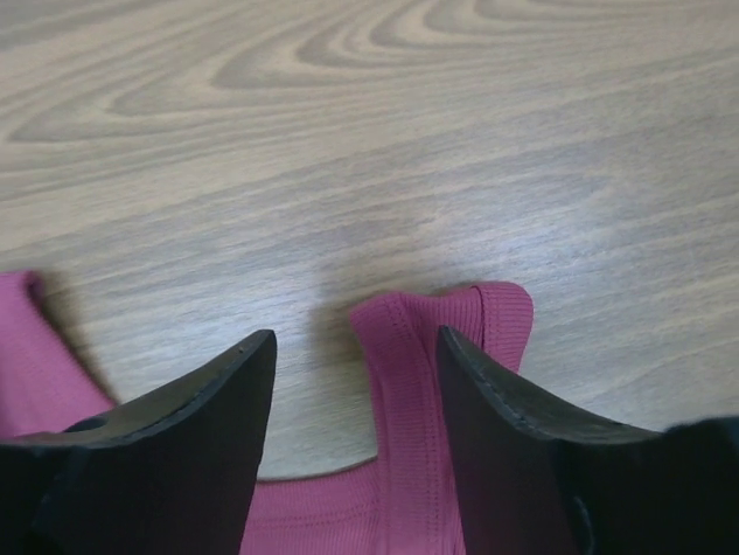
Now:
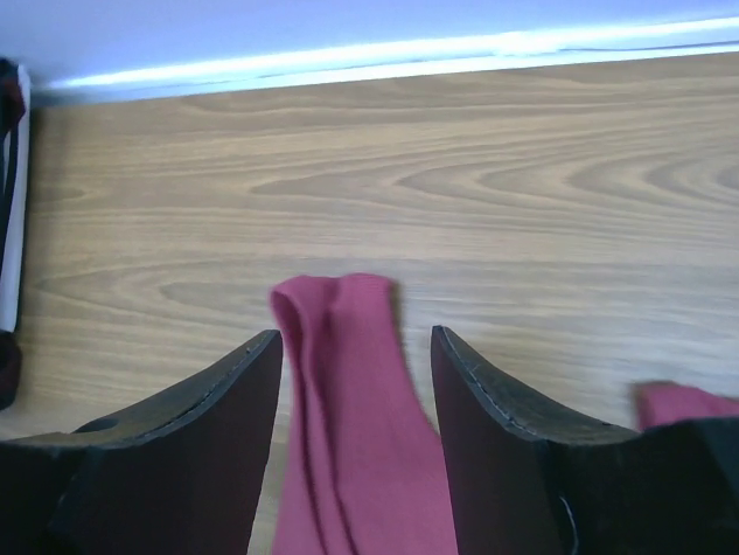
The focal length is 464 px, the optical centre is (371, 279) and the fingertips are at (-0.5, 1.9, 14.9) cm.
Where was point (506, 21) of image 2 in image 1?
out of view
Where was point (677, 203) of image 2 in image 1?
[339, 79]
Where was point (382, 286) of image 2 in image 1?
[17, 284]
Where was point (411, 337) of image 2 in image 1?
[90, 334]
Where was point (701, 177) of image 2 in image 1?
[355, 40]
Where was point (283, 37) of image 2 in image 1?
out of view
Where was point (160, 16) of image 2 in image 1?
out of view
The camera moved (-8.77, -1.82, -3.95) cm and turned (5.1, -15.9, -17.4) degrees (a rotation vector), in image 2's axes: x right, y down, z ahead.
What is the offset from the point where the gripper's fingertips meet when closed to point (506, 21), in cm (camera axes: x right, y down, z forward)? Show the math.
Same point in image 1: out of view, so can't triangulate
Depth ≈ 24.7 cm
Right of the camera ≈ 7.3 cm
Down from the camera ≈ -13.9 cm
Offset = (right, down, depth) − fingertips = (7.3, -13.9, 24.7) − (-0.5, 1.9, 14.9) = (7.8, -15.8, 9.8) cm
Between the fingers? no
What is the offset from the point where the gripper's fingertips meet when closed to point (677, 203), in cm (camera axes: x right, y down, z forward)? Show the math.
Same point in image 1: (339, 79)
Lens distortion: small
With the camera's turn undone = (339, 79) rotated by (-5.1, 15.9, 17.4) degrees = (522, 139)
Shift in x = 522 − 677 = -155 px
Pixels from centre = 522 − 371 = 151 px
Depth = (focal length × move right − pixels from centre × move ahead) ÷ shift = (464 × (-8.77) − 151 × (-3.95)) ÷ (-155) = (-4069.28 − (-596.45)) ÷ (-155) = -3472.83 ÷ (-155) = 22.4 cm
Right of the camera ≈ 15.0 cm
Down from the camera ≈ -3.7 cm
Offset = (right, down, depth) − fingertips = (15.0, -3.7, 22.4) − (-0.5, 1.9, 14.9) = (15.5, -5.6, 7.5) cm
Between the fingers? no
